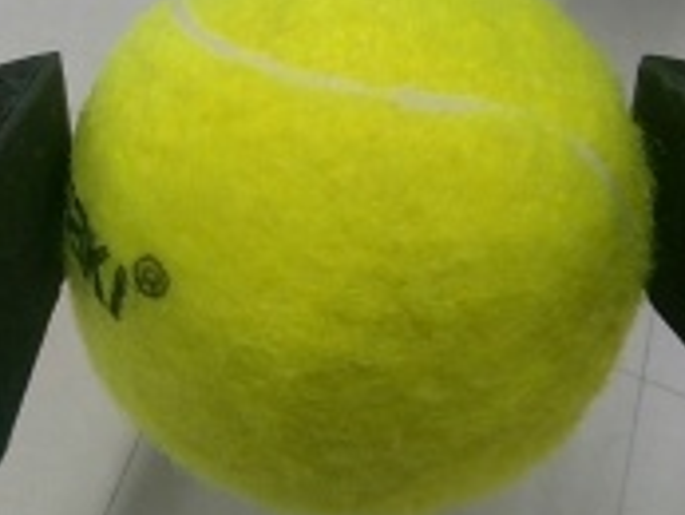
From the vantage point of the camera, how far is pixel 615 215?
0.077 meters

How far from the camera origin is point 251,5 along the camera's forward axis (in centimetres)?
7.2

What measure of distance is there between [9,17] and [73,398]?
0.287 ft

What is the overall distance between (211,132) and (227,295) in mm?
13

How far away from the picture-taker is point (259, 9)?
72 mm

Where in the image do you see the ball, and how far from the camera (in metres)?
[362, 223], 0.065 metres

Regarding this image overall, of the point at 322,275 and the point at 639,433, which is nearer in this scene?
the point at 322,275

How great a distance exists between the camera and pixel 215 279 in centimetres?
6.7

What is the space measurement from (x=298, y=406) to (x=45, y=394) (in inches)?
4.14

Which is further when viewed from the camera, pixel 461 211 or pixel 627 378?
pixel 627 378

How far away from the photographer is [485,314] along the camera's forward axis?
6.8 centimetres

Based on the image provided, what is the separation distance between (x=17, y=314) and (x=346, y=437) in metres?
0.038

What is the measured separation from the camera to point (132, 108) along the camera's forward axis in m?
0.073

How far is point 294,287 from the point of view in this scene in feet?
0.216

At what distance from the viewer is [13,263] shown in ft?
0.280

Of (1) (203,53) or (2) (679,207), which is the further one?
(2) (679,207)

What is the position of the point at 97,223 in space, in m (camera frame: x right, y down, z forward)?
(-0.022, -0.003, 0.074)

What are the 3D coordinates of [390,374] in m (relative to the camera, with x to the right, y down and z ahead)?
(0.004, 0.009, 0.068)
